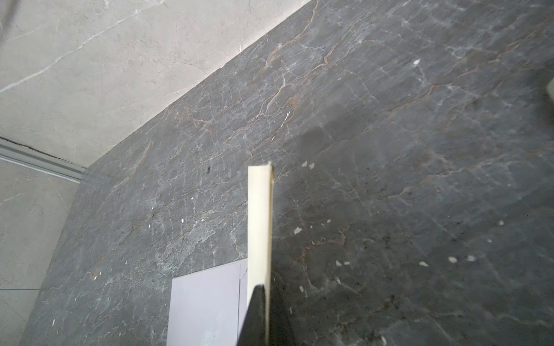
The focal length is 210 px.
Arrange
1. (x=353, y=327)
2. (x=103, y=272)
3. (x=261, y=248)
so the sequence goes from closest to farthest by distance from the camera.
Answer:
(x=261, y=248) < (x=353, y=327) < (x=103, y=272)

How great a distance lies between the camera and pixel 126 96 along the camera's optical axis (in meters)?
0.405

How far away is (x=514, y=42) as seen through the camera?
0.457 feet

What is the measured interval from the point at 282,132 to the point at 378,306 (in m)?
0.153

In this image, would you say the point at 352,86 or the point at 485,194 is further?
the point at 352,86

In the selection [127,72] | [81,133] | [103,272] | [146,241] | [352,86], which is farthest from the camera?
[81,133]

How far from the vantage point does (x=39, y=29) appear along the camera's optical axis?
0.982ft

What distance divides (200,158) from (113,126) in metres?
0.343

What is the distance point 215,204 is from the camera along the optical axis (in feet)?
0.755

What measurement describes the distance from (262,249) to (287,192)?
3.38 inches

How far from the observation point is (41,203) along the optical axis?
1.732ft

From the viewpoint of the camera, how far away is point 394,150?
153 mm

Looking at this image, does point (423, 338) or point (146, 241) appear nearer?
point (423, 338)

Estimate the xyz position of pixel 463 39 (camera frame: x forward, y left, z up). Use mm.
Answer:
(156, -131, 88)

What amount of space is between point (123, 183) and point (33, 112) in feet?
0.872

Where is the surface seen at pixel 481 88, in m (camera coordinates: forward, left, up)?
(0.140, -0.128, 0.049)

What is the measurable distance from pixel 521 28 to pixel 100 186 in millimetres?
628

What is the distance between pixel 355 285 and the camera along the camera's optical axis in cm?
13.6

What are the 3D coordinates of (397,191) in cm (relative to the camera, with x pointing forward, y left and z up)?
(14.3, -7.8, -1.1)

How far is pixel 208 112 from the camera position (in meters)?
0.307

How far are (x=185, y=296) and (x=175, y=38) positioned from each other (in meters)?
0.339

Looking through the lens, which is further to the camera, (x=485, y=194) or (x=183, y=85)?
(x=183, y=85)

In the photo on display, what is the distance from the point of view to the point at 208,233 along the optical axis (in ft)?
0.724
